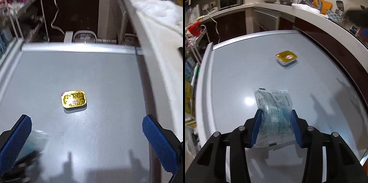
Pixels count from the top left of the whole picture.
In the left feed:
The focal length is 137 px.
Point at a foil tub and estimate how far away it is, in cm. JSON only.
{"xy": [74, 99], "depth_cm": 27.1}
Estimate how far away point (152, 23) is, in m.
0.258
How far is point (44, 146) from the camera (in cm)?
22.5
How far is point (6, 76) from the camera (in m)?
0.328
